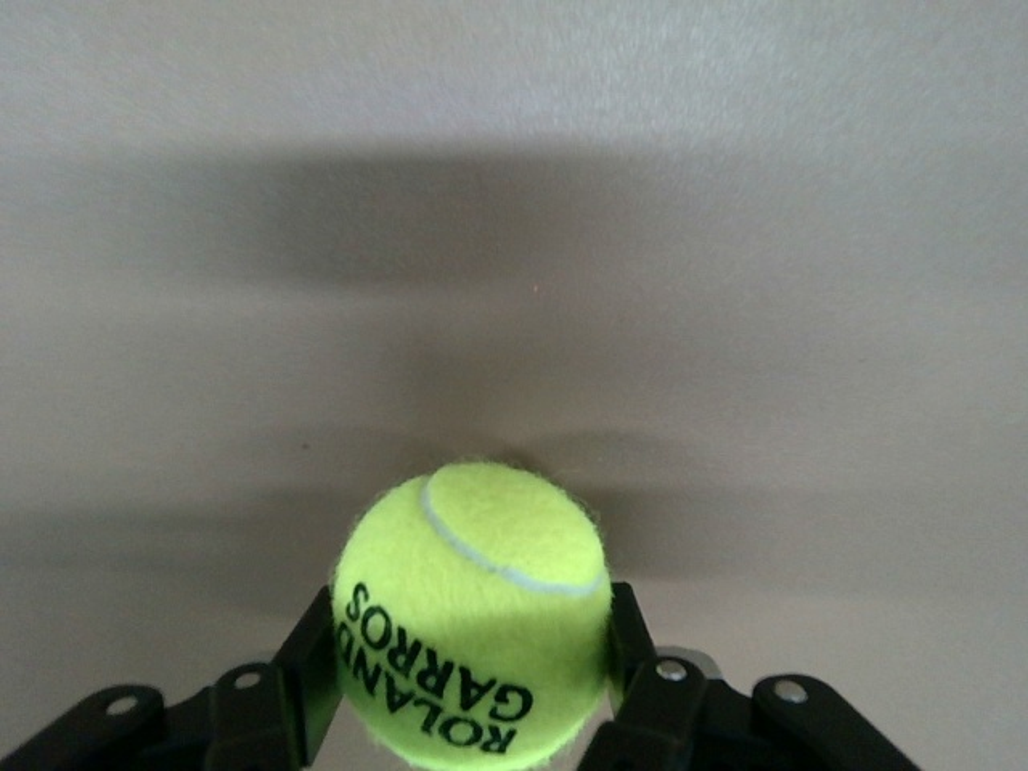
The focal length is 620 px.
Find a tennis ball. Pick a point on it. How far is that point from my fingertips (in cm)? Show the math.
Where the fingertips would meet: pixel (476, 614), depth ≈ 16.4 cm
Tennis ball: pixel (473, 582), depth ≈ 12.1 cm
Forward = object depth - fingertip depth = 12.1 - 16.4 = -4.3 cm
Right of the fingertips ≈ 0.2 cm
Down from the fingertips ≈ -2.2 cm
Distance = sqrt(forward^2 + right^2 + down^2) = sqrt((-4.3)^2 + 0.2^2 + (-2.2)^2) = 4.8 cm
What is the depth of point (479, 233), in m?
0.150
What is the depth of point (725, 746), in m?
0.101
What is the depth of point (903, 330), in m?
0.153
